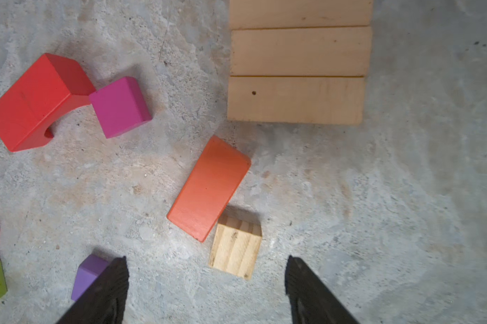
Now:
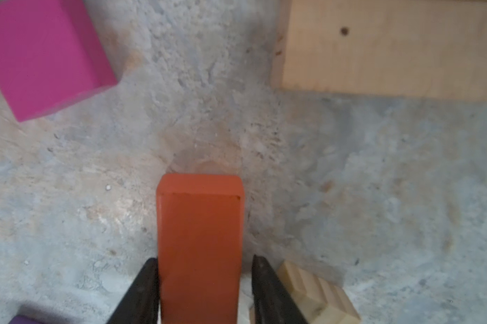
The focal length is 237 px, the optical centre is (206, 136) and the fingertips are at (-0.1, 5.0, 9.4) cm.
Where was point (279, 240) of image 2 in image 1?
[241, 208]
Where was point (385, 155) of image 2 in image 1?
[297, 155]
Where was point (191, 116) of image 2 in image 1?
[188, 135]
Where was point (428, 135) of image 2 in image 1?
[320, 143]
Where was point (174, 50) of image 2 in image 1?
[179, 102]
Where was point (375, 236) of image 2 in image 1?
[299, 206]
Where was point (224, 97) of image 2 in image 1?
[205, 125]
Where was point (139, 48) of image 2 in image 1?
[162, 102]
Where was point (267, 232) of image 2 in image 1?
[234, 203]
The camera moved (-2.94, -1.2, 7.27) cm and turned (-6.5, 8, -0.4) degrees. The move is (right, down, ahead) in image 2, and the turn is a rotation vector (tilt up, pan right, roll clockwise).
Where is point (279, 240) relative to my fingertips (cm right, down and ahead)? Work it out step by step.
Match in image 1: (241, 208)
Lens distortion: small
Corrected for the turn = (241, 208) rotated by (6.5, -8, 0.4) degrees = (207, 179)
Parallax in x = 207 − 279 = -72 px
Pixels from centre = 207 − 206 = 1 px
Depth = (focal length × move right − pixels from centre × move ahead) ÷ parallax = (237 × (-2.94) − 1 × 7.27) ÷ (-72) = (-696.78 − 7.27) ÷ (-72) = -704.05 ÷ (-72) = 9.8 cm
Right of the camera ≈ 3.0 cm
Down from the camera ≈ 4.0 cm
From the fingertips = (right, down, depth) − fingertips = (3.0, 4.0, 9.8) − (-0.1, 5.0, 9.4) = (3.1, -1.0, 0.4) cm
Would the fingertips close on that exact spot? maybe
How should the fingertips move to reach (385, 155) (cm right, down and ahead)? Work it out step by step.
Match in image 1: (297, 155)
Lens distortion: small
Corrected for the turn = (297, 155) rotated by (6.5, -8, 0.4) degrees = (260, 128)
Parallax in x = 260 − 385 = -125 px
Pixels from centre = 260 − 206 = 54 px
Depth = (focal length × move right − pixels from centre × move ahead) ÷ parallax = (237 × (-2.94) − 54 × 7.27) ÷ (-125) = (-696.78 − 392.58) ÷ (-125) = -1089.36 ÷ (-125) = 8.7 cm
Right of the camera = (x − centre x) × depth ÷ focal length = (385 − 206) × 8.7 ÷ 237 = 6.6 cm
Down from the camera = (y − centre y) × depth ÷ focal length = (155 − 136) × 8.7 ÷ 237 = 0.7 cm
From the fingertips = (right, down, depth) − fingertips = (6.6, 0.7, 8.7) − (-0.1, 5.0, 9.4) = (6.7, -4.3, -0.7) cm
Would the fingertips close on that exact spot? no
